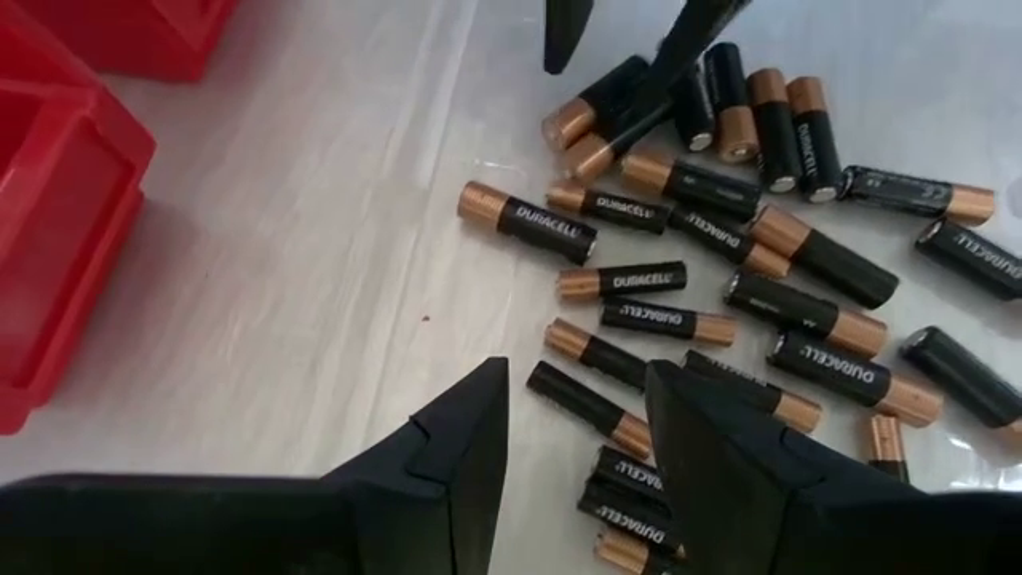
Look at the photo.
> Please estimate how far the small battery at 815,360 lies from the thicker battery at 505,214.
approximately 10.9 cm
> What's the span of the small battery at 815,360 along its longest direction?
approximately 5.0 cm
